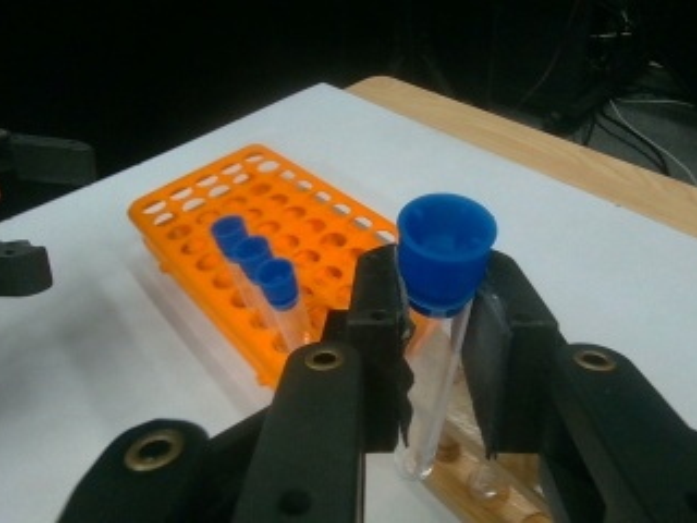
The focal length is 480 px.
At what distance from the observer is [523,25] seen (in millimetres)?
1353

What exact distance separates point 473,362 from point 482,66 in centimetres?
159.6

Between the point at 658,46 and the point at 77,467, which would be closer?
the point at 77,467

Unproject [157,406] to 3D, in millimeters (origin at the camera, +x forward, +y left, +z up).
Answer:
(296, 115, -88)

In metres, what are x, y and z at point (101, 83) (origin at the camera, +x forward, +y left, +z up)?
(0.998, 0.501, 0.362)

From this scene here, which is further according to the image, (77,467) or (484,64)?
(484,64)

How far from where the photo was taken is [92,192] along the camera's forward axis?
0.49 m

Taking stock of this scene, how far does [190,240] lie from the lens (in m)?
0.33

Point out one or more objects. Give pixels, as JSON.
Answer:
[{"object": "orange tube rack", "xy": [208, 219]}, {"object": "blue cap", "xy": [447, 253]}, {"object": "clear test tube", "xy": [436, 382]}]

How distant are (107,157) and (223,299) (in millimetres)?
925

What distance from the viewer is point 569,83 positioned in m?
1.44

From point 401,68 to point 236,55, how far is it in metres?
0.60

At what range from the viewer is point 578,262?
0.33 metres

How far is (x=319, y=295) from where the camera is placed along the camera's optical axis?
10.96 inches

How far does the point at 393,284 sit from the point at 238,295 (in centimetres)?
21.8

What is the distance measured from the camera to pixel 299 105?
22.68 inches

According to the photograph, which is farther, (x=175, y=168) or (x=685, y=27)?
(x=685, y=27)

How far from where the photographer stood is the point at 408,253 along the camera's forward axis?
78mm
